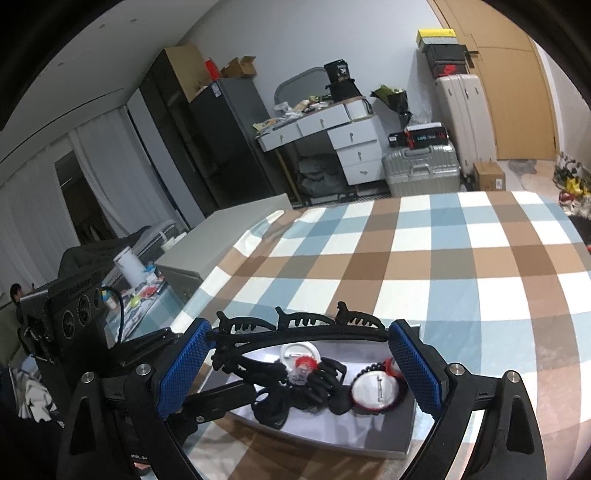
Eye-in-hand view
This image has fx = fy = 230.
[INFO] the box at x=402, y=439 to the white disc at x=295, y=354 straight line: 5 in
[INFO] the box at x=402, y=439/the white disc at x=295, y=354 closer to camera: The box
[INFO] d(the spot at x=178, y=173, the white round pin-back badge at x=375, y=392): 121 in
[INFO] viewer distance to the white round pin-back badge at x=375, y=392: 6 in
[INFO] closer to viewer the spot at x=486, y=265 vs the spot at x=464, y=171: The spot at x=486, y=265
